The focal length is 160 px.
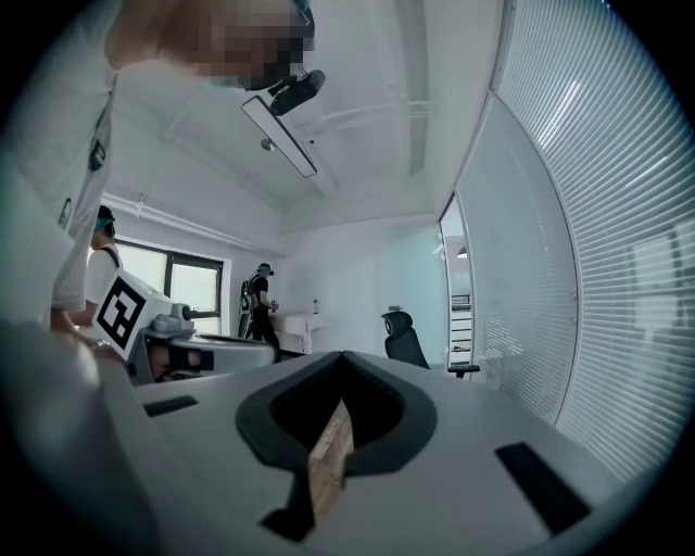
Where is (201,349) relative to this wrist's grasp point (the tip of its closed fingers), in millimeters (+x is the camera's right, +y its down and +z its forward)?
(-126, 16, 6)

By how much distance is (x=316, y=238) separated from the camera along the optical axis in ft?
10.120

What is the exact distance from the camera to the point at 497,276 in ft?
3.078

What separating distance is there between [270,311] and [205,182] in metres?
2.304

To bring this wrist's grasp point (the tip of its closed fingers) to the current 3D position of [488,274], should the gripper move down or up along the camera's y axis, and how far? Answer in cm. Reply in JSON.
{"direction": "up", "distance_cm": 4.9}

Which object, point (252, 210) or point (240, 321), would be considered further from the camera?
point (252, 210)

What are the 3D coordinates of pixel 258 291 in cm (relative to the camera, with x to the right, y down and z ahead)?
(-132.3, 26.8, 228.5)

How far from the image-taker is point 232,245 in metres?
2.470

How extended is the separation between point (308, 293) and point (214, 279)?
1715 millimetres

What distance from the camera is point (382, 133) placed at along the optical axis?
190.6 cm

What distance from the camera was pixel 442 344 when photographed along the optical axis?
2187mm

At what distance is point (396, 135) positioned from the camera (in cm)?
190.3

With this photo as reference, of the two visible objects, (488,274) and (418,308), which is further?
(418,308)

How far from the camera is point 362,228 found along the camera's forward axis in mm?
2809

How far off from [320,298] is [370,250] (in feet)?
3.997

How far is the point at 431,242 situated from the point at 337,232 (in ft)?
5.377

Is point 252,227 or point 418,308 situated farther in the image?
point 252,227

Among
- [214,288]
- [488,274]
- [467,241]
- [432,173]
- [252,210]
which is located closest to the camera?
[488,274]

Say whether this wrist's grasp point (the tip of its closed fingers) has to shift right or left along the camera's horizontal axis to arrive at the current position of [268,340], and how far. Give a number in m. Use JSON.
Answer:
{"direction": "left", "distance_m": 1.217}

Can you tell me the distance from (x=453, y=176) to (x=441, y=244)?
1.155 m

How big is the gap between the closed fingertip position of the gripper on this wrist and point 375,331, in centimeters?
263.3

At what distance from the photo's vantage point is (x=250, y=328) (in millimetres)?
2155

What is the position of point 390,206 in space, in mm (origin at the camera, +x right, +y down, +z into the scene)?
(762, -1176, 2708)

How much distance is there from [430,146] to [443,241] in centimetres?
146.6

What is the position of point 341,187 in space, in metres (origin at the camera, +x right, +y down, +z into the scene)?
(-0.110, -1.747, 3.081)

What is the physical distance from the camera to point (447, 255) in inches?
92.02

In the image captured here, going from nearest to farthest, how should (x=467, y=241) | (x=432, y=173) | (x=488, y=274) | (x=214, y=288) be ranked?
1. (x=488, y=274)
2. (x=467, y=241)
3. (x=432, y=173)
4. (x=214, y=288)
